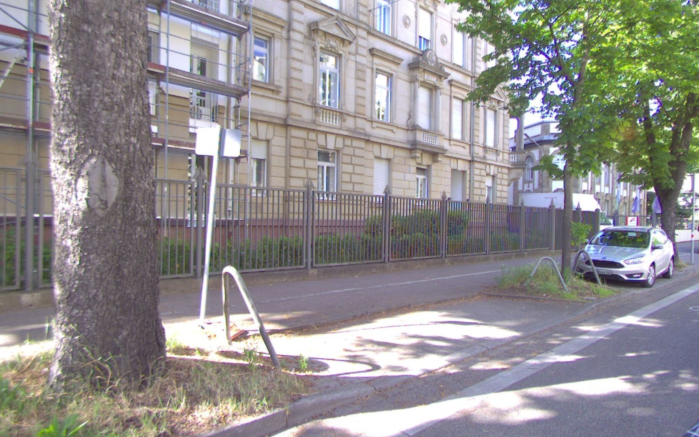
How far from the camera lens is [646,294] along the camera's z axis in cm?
948

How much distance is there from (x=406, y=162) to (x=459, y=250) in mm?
7459

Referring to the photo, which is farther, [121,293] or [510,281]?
[510,281]

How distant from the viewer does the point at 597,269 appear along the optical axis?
10.9 metres

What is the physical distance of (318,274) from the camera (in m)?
9.78

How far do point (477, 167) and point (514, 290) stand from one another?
1669cm

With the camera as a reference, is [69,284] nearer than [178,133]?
Yes

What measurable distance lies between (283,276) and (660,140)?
1832cm

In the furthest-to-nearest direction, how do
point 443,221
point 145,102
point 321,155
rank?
1. point 321,155
2. point 443,221
3. point 145,102

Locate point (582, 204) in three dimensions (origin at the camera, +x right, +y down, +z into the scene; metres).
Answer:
(11.17, -0.62, 20.41)

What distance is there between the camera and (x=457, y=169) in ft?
81.7

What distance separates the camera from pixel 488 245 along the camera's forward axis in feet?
48.7

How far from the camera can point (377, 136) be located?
62.9ft

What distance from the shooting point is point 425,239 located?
13010 millimetres

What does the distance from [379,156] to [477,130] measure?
7.79 meters

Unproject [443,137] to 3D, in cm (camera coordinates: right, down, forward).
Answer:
(483, -402, 2201)

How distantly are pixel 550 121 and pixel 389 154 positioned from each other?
2197 cm

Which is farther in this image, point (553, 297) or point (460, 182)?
point (460, 182)

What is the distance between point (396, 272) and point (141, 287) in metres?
5.96

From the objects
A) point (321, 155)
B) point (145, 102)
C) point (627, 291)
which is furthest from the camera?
point (321, 155)

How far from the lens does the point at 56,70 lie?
297cm

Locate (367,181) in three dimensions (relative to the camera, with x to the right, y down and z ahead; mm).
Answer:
(780, -1563, 19008)

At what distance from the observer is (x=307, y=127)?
16.7 metres
